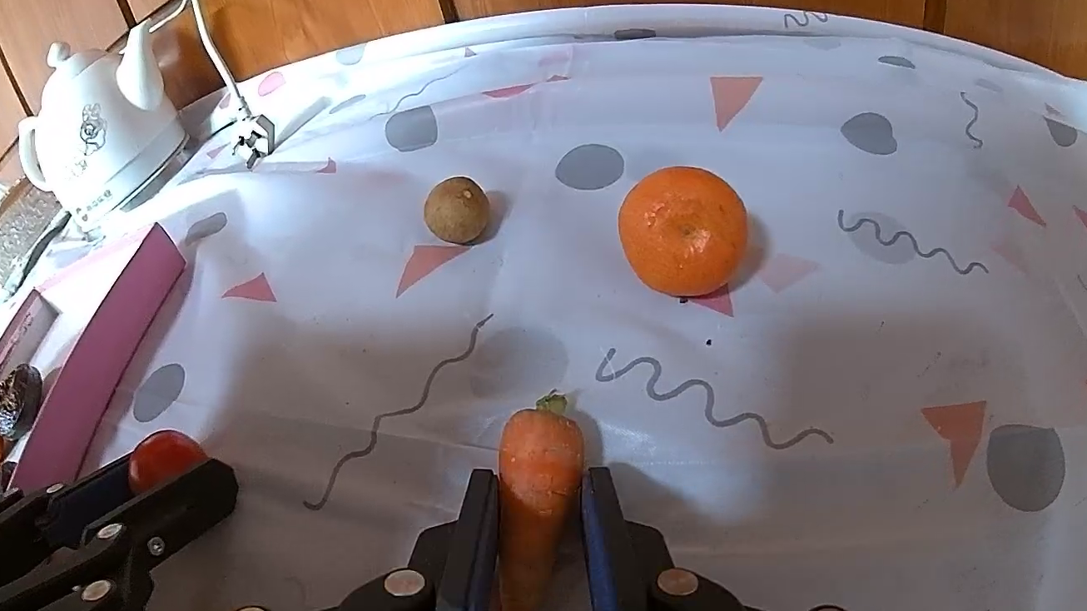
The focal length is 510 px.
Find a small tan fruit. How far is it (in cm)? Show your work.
Position in the image: (455, 208)
Edges: (434, 234), (480, 188)
Size in pixels = sqrt((480 - 434)**2 + (234 - 188)**2) = 65 px
True size ~ 2.5 cm
Distance from the camera = focal length * true size / size in pixels = 510 * 2.5 / 65 = 19.6 cm
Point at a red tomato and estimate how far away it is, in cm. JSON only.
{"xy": [168, 452], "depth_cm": 12.4}
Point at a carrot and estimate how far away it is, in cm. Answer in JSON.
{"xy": [538, 444], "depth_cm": 11.7}
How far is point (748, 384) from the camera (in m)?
0.135
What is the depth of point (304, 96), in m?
0.367
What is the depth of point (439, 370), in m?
0.157
